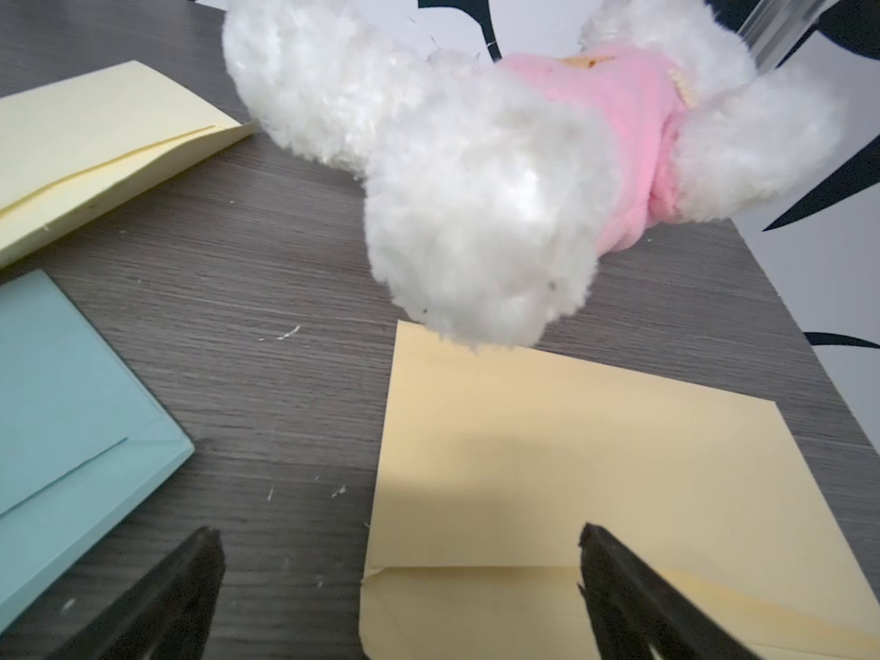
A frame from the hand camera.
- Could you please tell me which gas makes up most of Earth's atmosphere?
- Nitrogen.
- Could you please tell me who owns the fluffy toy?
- I can't tell from the photo who owns the toy.
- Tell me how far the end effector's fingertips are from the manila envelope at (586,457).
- 0.102 metres
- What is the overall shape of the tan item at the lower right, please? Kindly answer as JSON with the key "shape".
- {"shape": "rectangular"}
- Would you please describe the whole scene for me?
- A fluffy white plush toy with a pink middle is at the top of the view, above a dark grey wood-grain surface. Three envelopes lie on the surface: a tan one at the lower right, a light blue one at the left and a pale yellow one at the upper left. Two dark gripper fingertips show at the bottom, and a white surface with black shapes is visible in the background.
